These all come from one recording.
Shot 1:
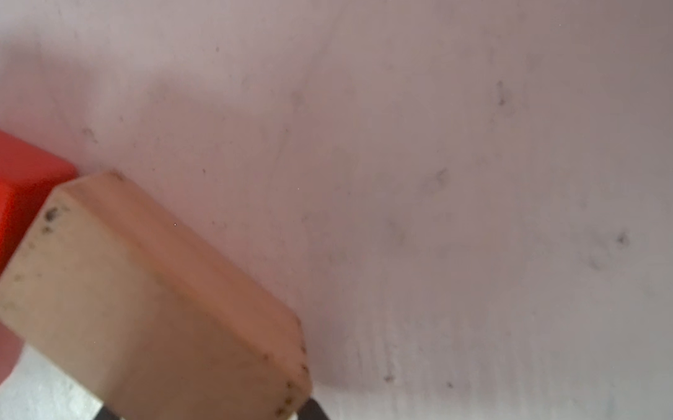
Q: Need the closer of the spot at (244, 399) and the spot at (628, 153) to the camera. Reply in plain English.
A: The spot at (244, 399) is closer.
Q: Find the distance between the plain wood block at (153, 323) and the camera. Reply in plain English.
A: Its depth is about 7.2 centimetres.
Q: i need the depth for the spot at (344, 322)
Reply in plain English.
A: Around 11.2 centimetres.
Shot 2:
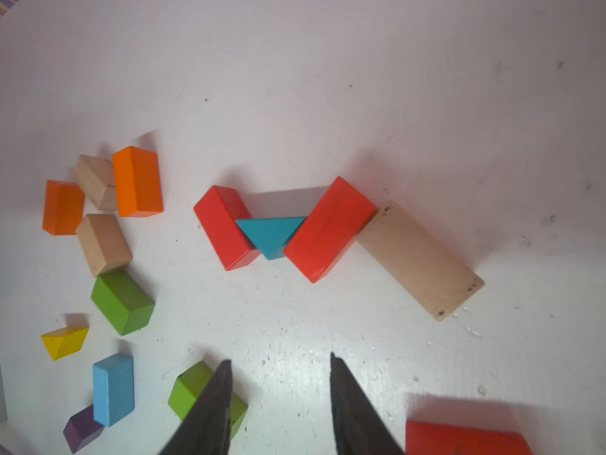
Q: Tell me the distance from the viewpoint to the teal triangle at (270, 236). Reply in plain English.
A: Approximately 17.9 centimetres.
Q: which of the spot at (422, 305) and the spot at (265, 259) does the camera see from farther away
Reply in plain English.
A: Probably the spot at (265, 259).
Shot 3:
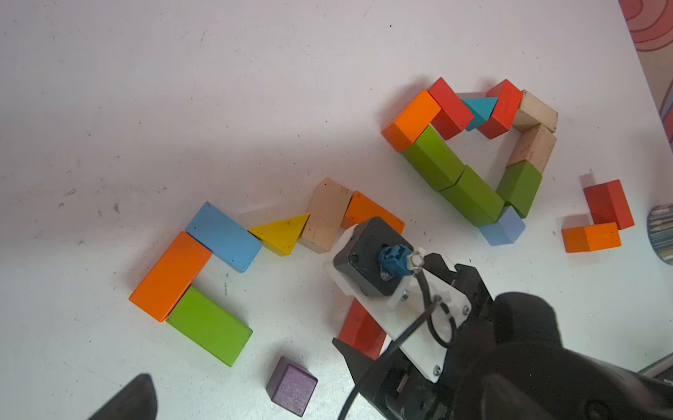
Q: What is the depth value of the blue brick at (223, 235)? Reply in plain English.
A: Approximately 26.6 centimetres.
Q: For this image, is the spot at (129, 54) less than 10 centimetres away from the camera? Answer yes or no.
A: no
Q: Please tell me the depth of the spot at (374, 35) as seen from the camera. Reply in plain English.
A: Around 39.8 centimetres.
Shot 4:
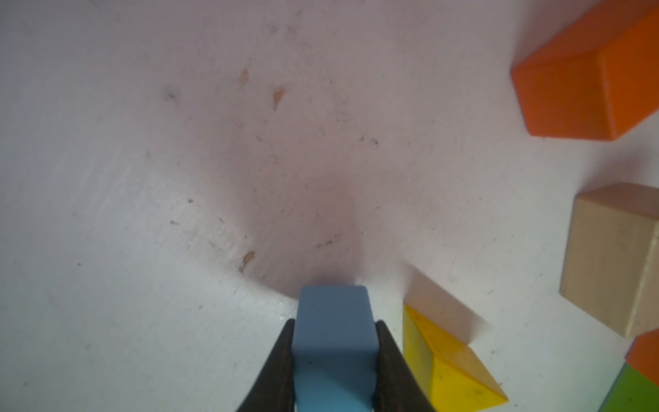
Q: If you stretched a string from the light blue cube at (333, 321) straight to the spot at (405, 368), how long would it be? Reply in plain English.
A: Around 2.7 centimetres, point to point.
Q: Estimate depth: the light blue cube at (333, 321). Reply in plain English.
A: It's 8.4 centimetres away.
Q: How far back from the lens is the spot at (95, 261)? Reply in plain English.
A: The depth is 8.9 centimetres.
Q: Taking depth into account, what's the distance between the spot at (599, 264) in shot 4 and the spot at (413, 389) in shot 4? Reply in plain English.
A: Roughly 11.8 centimetres in a straight line.
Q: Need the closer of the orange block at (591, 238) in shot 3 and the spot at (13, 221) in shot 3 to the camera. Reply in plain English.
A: Should be the spot at (13, 221) in shot 3.
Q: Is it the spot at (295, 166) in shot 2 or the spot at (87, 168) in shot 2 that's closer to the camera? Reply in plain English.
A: That would be the spot at (295, 166) in shot 2.
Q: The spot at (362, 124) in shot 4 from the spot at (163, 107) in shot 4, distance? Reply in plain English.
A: It's about 7.0 centimetres.
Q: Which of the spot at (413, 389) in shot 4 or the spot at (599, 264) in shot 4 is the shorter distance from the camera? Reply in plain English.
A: The spot at (413, 389) in shot 4 is closer.
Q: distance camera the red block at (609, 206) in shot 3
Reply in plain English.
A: 45.9 centimetres from the camera.
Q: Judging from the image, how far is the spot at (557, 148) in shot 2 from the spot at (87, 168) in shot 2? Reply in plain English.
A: ~39.4 centimetres
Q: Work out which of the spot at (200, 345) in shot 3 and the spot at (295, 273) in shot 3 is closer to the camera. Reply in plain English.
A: I'd say the spot at (200, 345) in shot 3.
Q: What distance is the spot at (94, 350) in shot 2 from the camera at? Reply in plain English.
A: About 31.0 centimetres.
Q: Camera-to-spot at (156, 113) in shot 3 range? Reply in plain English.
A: 28.9 centimetres.
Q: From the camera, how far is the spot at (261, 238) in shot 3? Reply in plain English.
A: Estimated at 27.7 centimetres.
